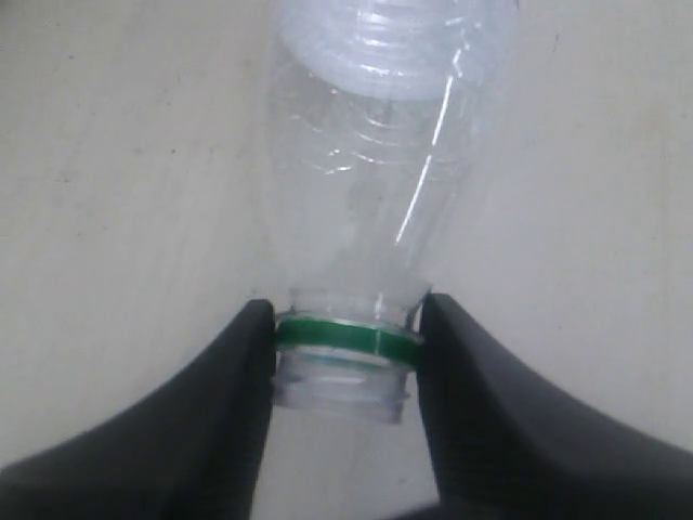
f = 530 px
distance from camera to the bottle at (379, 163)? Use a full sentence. Judging by eye, the bottle at (379, 163) is 175mm from the camera.
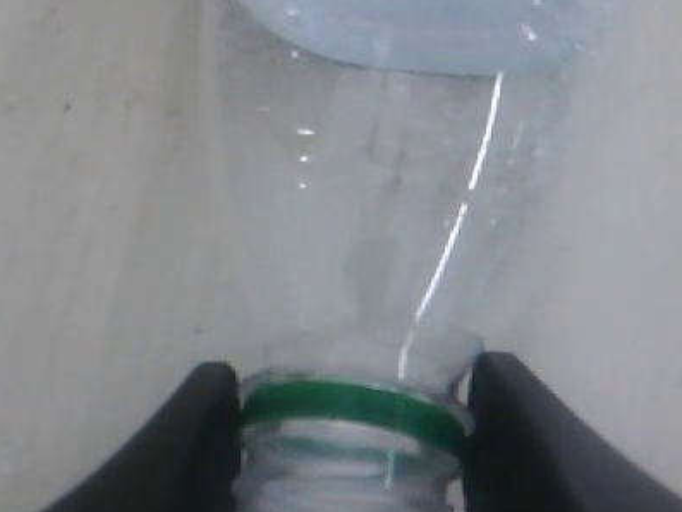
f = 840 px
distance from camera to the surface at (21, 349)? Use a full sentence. Judging by eye, the surface at (21, 349) is 170mm from the camera.
